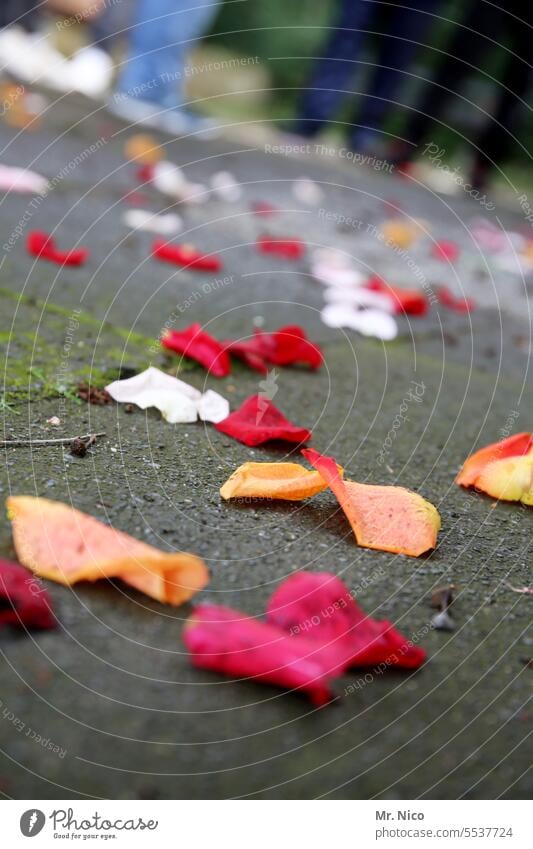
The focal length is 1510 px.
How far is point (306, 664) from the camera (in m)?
0.34
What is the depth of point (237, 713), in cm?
32.9
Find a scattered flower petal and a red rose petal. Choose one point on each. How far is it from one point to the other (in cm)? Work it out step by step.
Scattered flower petal: at (98, 552), depth ≈ 36.1 cm
Red rose petal: at (339, 622), depth ≈ 35.2 cm
Offset in the image plane ≈ 5.9 cm
Depth offset = 36.1 - 35.2 = 0.9 cm
Straight-line distance = √(offset in the image plane² + depth offset²) = √(5.9² + 0.9²) = 6.0 cm
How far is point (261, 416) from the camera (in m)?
0.47
